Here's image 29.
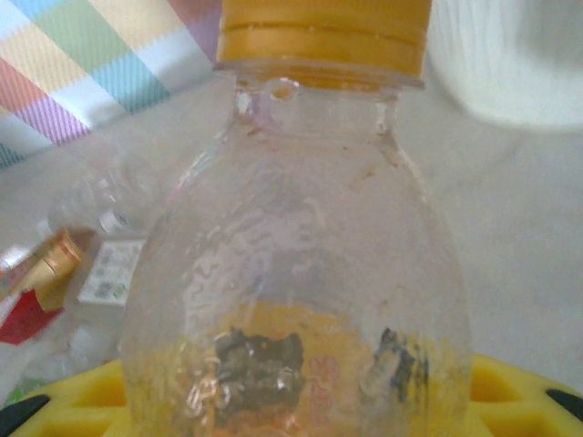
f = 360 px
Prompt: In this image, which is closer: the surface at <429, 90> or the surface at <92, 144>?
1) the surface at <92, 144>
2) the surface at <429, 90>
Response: 2) the surface at <429, 90>

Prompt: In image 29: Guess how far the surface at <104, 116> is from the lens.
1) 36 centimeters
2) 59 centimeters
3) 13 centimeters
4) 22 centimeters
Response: 2) 59 centimeters

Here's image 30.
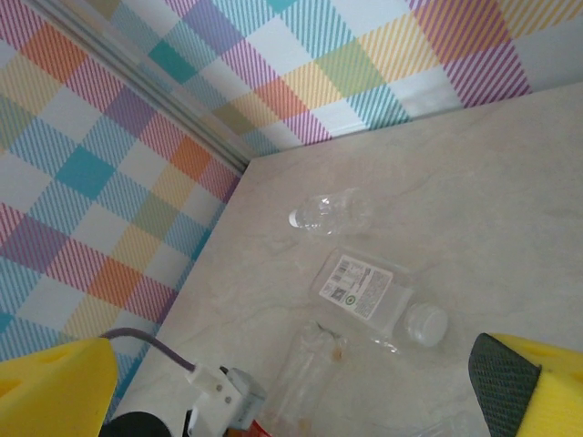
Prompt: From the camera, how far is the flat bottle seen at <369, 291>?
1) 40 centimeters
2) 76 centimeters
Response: 1) 40 centimeters

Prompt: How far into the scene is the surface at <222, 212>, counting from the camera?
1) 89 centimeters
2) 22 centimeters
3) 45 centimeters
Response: 1) 89 centimeters

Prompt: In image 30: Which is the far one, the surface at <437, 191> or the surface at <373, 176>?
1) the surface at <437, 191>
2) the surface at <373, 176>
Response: 2) the surface at <373, 176>

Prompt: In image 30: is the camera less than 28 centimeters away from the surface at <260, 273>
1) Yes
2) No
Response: 2) No

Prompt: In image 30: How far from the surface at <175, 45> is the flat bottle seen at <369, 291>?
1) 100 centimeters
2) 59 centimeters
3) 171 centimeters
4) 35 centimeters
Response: 2) 59 centimeters

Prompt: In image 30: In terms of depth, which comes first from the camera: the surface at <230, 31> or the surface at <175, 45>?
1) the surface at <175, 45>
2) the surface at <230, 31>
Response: 2) the surface at <230, 31>

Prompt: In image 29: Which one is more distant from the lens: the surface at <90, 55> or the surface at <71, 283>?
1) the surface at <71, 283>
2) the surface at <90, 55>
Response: 2) the surface at <90, 55>

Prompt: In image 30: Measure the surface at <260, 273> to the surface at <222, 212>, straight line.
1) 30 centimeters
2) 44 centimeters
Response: 1) 30 centimeters

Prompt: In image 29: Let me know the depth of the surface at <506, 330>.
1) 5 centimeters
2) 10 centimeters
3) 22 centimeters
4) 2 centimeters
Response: 3) 22 centimeters

